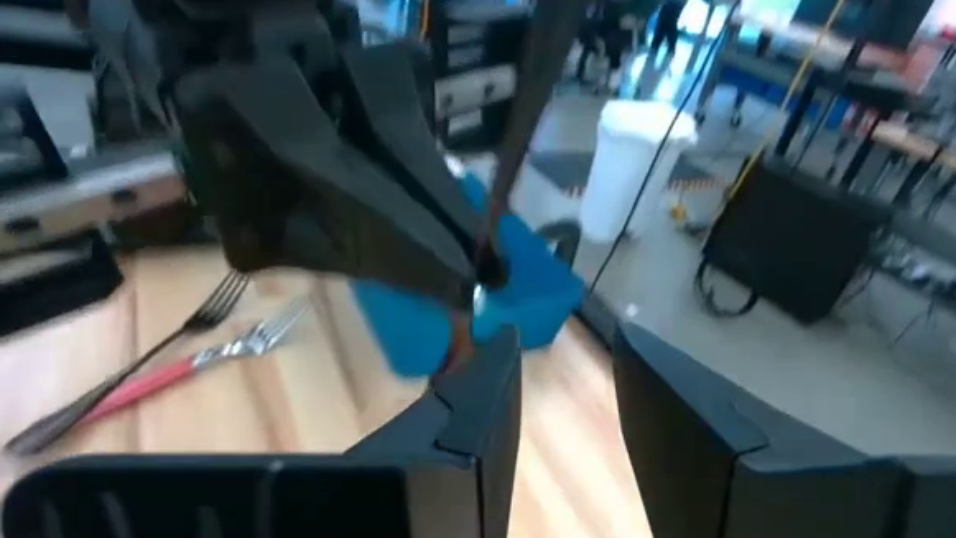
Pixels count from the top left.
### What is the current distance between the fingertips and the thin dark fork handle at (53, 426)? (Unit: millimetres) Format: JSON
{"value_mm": 389}

